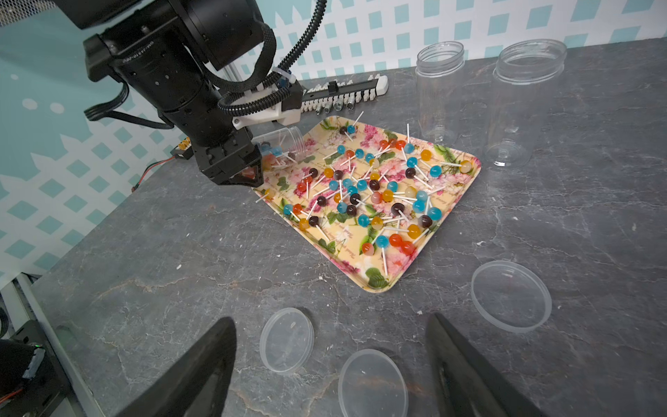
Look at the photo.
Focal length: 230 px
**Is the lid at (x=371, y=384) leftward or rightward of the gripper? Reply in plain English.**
In the photo, the lid at (x=371, y=384) is found to the right of the gripper.

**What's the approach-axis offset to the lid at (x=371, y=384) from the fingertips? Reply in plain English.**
Along the gripper's pointing direction, the lid at (x=371, y=384) lies ahead of the fingertips by 0.05 m.

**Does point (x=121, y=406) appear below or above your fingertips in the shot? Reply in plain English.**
In the shot, point (x=121, y=406) is below the fingertips.

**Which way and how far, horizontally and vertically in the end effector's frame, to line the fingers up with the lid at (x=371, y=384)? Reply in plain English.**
To center the lid at (x=371, y=384) on the tool axis, the gripper moves 0.04 m to the right and 0.13 m down.

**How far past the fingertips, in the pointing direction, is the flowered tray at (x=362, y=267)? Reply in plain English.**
Only counting the approach direction, the flowered tray is forward of the fingertip plane by 0.14 m.

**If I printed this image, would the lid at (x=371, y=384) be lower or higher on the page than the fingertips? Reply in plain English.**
In the image, the lid at (x=371, y=384) appears lower than the fingertips.

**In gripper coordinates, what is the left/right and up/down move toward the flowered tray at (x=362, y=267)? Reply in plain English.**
To line the gripper up with the flowered tray at (x=362, y=267) in its own frame, it should move 0.04 m to the right and 0.09 m down.

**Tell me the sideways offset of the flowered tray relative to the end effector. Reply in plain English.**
The left-right offset of the flowered tray with respect to the end effector is 0.04 m to the right.

